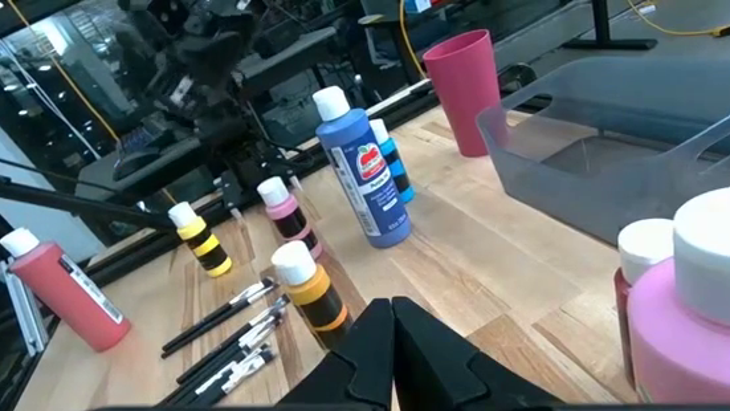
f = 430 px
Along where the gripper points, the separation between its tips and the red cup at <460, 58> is 16 in.
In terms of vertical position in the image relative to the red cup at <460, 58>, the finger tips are further down.
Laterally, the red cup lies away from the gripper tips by 4 in to the right.
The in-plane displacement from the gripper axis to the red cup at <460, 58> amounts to 4 in to the right and 3 in up.
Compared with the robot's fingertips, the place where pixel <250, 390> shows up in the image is lower.
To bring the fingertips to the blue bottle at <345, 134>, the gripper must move 1 in to the left, 0 in up and 12 in forward.
